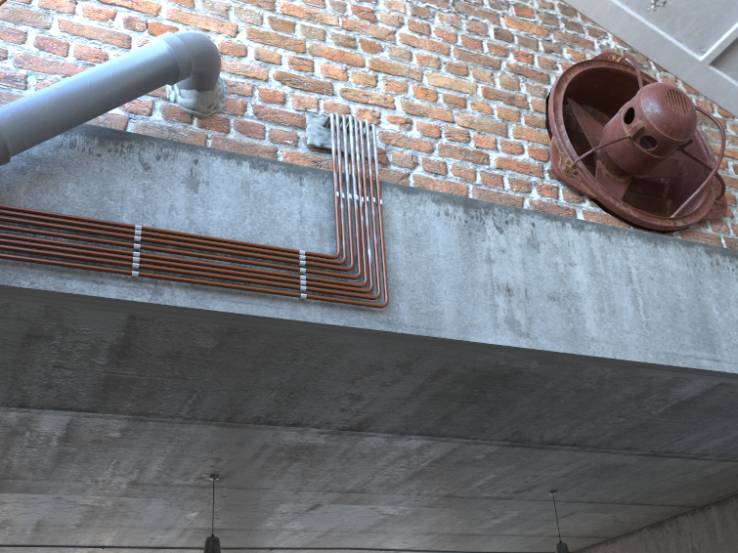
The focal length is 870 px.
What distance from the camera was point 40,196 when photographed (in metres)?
2.87

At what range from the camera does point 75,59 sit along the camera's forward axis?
331cm

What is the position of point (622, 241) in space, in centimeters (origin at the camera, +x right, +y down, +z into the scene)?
(113, -16, 386)

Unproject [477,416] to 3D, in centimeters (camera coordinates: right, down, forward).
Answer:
(51, 66, 406)

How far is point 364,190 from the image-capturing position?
11.1 ft

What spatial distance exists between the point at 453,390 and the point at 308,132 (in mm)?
1249

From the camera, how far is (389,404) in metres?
3.84

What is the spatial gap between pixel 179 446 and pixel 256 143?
9.44 ft

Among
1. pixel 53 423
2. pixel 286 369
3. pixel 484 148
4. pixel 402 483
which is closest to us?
pixel 286 369

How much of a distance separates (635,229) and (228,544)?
19.2ft

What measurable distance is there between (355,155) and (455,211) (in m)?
0.48

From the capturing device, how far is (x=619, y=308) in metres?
3.66

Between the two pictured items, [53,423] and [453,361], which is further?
[53,423]

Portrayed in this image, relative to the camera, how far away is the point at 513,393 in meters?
3.80

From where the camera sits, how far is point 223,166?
321 centimetres

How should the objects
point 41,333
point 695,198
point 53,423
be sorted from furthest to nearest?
point 53,423, point 695,198, point 41,333

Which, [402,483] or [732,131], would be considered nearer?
[732,131]

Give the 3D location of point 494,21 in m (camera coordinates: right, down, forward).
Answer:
(0.63, -1.28, 4.39)

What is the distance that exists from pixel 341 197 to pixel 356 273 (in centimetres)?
31

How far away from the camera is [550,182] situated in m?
4.01

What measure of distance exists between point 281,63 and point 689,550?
22.4ft

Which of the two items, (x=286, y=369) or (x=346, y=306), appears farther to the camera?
(x=286, y=369)

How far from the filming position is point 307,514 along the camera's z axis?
24.8 feet
